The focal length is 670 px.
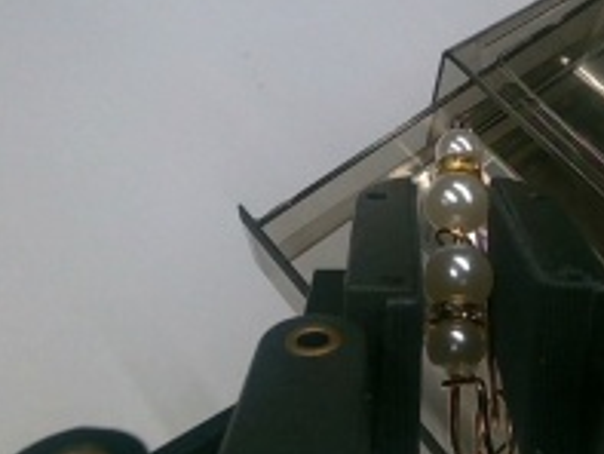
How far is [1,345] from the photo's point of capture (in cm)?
24.7

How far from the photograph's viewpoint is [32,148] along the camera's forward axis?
28.8 cm

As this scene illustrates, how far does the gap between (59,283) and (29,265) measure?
0.58 inches

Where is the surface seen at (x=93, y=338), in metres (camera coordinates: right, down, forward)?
(-0.072, 0.039, 0.247)

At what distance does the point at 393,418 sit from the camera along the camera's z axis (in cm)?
7.5

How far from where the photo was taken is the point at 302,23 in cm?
32.2

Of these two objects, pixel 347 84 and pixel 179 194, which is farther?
pixel 347 84

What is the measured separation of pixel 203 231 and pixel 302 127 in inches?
2.49

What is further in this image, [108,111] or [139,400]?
[108,111]

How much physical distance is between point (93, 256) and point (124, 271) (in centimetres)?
1.4

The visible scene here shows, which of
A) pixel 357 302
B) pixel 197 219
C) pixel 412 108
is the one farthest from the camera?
pixel 412 108

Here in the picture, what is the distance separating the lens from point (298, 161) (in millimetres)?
282

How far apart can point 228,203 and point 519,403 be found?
20.6 cm

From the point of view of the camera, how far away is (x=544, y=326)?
0.234 feet

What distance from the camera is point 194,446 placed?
6.8 centimetres

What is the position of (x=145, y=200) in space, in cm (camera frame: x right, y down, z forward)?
(-6.1, -1.1, 27.5)

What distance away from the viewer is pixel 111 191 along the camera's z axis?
0.910 feet

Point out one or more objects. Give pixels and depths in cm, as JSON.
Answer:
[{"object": "pearl earring", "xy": [455, 262], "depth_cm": 8.9}]
